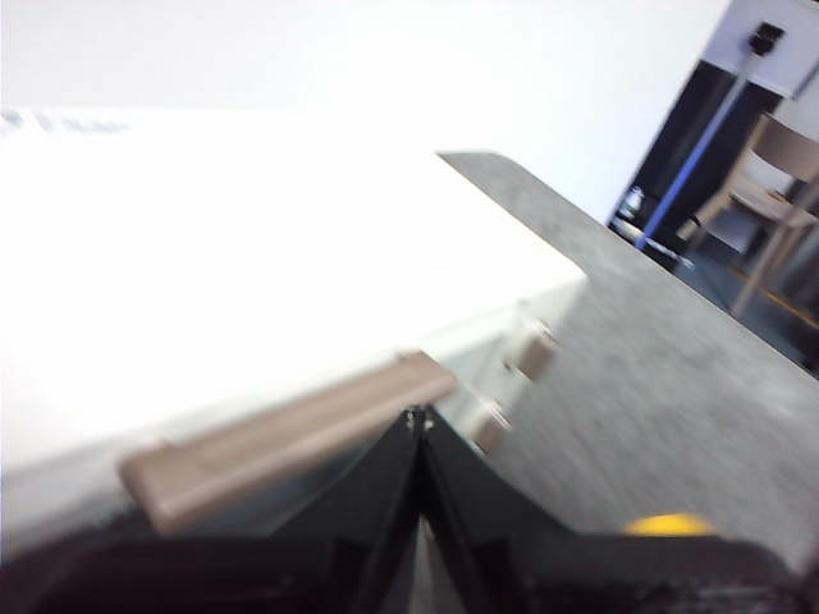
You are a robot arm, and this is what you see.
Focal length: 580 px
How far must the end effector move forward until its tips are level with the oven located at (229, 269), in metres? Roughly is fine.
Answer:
0.14 m
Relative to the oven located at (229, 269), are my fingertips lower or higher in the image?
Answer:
Lower
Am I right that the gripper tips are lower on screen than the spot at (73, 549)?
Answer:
No
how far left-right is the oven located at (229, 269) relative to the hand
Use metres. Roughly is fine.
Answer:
Left by 0.08 m
